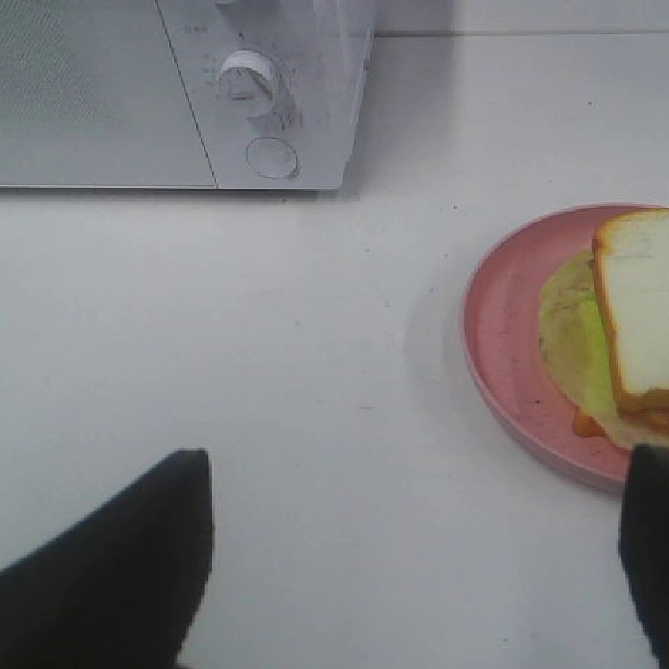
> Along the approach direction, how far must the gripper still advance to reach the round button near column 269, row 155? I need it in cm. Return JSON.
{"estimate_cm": 40.9}
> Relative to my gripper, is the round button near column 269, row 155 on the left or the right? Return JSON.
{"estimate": "left"}
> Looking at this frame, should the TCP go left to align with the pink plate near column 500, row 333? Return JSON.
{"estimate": false}
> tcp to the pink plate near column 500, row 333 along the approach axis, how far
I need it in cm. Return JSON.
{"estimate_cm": 30.9}
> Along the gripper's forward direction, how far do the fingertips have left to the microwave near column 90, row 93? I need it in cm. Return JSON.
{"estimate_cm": 39.6}
